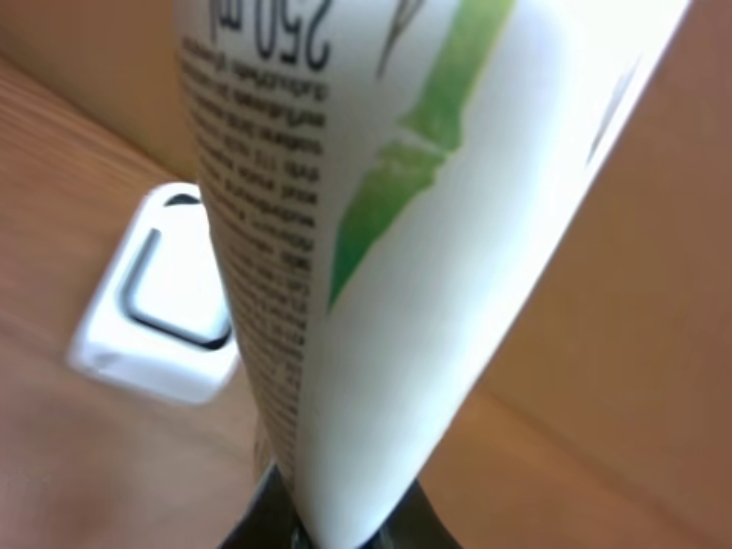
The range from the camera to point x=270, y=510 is 62 mm.
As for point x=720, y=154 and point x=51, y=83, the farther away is point x=51, y=83.
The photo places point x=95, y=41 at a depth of 320 mm.
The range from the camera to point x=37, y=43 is 338 mm.
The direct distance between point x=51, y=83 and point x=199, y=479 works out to 315 mm.
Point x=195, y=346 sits 291 mm from the camera.
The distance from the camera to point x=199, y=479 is 325 mm.
